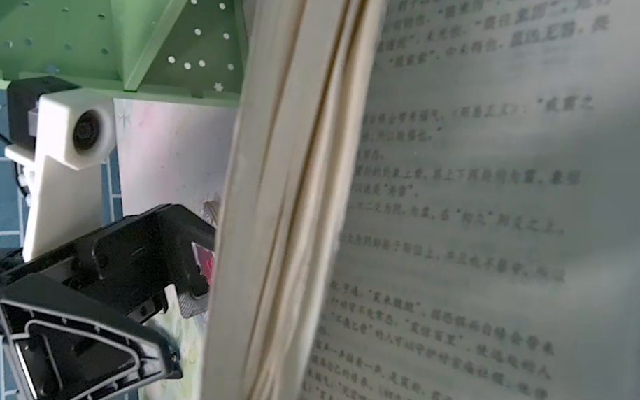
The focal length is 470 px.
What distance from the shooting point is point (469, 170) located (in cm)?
11.3

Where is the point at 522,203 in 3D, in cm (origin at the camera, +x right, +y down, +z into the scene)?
(3.8, 0.1, 10.7)

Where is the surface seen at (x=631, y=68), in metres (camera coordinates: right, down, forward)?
(0.054, -0.022, 0.104)

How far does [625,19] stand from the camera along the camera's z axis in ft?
0.346

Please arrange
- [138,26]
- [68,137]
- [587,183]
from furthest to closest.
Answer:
[138,26] > [68,137] > [587,183]

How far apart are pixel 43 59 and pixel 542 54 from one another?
356mm

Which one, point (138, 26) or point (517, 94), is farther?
point (138, 26)

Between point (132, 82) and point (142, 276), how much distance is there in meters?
0.178

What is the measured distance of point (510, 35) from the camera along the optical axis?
4.53 inches

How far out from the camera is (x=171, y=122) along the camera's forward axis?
1.974 ft

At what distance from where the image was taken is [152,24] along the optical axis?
0.312 m

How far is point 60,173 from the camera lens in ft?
0.675

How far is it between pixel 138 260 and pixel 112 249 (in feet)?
0.070

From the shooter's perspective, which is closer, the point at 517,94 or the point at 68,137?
the point at 517,94

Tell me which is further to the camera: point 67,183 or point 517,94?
point 67,183

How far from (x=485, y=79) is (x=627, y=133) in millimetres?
27

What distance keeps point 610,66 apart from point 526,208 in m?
0.028

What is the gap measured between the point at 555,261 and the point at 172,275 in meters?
0.212

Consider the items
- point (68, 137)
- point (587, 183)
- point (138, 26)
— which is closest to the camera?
point (587, 183)

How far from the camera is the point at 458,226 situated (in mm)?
112

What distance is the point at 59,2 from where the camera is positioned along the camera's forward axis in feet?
1.186

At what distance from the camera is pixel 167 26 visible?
310 millimetres

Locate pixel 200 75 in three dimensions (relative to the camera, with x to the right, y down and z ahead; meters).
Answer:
(-0.109, -0.104, 0.419)
